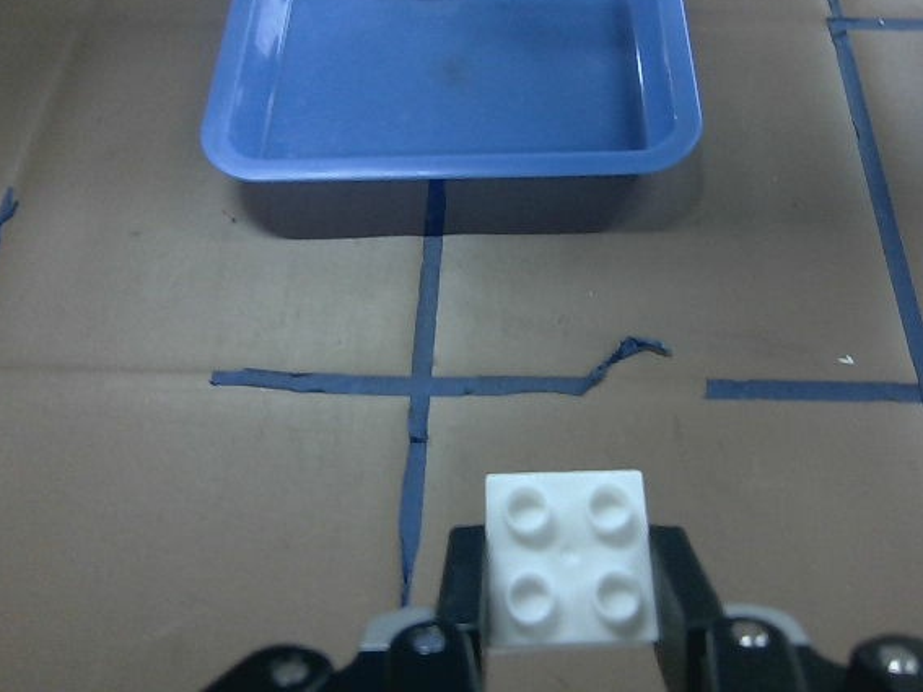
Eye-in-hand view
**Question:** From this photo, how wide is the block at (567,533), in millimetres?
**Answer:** roughly 30 mm

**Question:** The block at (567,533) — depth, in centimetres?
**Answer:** roughly 14.4 cm

